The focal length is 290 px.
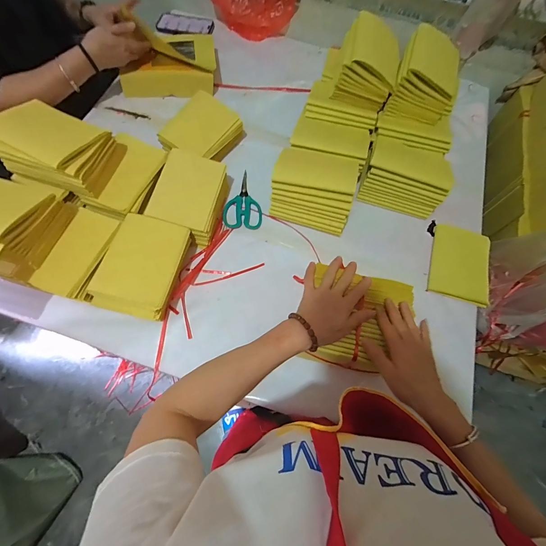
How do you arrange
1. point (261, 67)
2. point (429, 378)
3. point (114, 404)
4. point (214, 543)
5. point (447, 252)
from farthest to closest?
point (114, 404)
point (261, 67)
point (447, 252)
point (429, 378)
point (214, 543)

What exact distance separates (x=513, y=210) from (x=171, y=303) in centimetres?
80.8

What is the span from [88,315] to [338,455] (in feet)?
1.58

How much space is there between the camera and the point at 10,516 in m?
1.03

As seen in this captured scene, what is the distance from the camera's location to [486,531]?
0.20 metres

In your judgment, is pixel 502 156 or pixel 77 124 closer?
pixel 77 124

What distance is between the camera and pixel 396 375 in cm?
37.4

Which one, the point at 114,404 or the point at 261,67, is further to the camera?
the point at 114,404

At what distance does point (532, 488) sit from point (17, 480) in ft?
6.96

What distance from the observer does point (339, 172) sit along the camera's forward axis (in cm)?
56.1

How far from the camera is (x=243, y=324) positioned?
0.55 meters

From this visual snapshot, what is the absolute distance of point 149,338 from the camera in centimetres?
54.6

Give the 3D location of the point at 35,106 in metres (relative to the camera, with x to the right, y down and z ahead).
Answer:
(-0.434, -0.304, 0.529)

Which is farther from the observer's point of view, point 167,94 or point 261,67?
point 261,67

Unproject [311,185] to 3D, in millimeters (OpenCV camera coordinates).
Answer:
(74, -167, 549)

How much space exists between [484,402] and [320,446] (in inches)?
62.22

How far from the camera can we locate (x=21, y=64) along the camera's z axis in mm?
640

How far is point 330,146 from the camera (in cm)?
61.4

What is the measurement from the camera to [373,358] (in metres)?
0.40

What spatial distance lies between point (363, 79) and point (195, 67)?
42.7 centimetres

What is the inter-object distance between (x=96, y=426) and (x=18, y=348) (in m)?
0.54

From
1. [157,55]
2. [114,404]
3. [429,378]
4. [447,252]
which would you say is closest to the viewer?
[429,378]

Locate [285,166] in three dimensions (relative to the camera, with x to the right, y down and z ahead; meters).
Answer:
(0.024, -0.210, 0.570)
